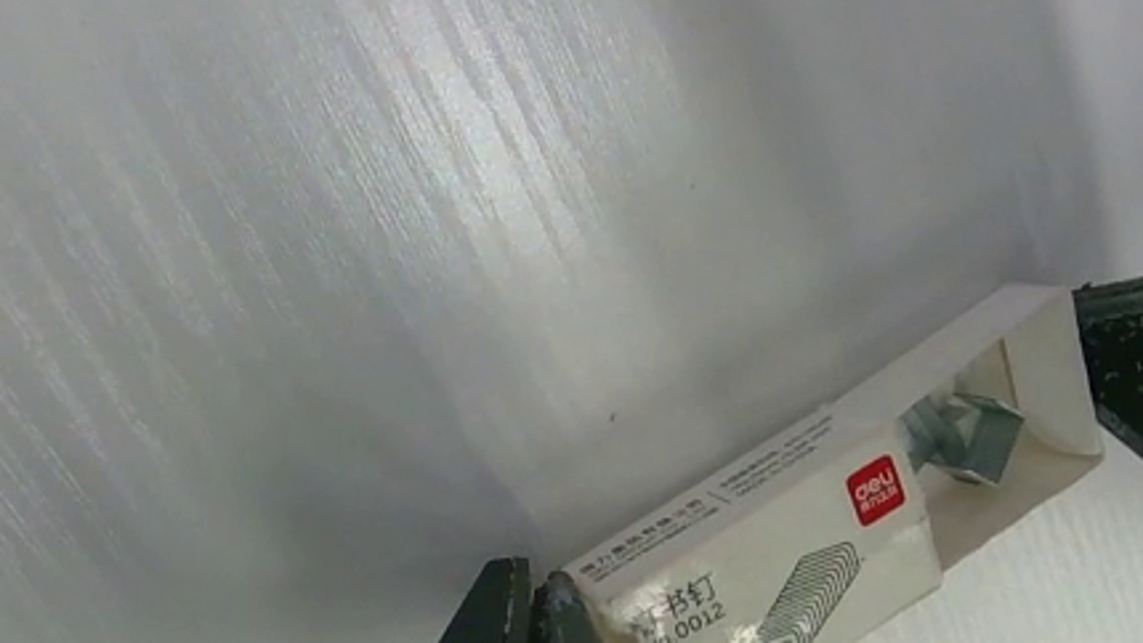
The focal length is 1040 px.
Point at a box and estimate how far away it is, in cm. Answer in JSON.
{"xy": [833, 527], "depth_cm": 14.7}
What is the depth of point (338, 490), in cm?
13.8
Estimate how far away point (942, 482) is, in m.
0.167
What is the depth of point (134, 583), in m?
0.132
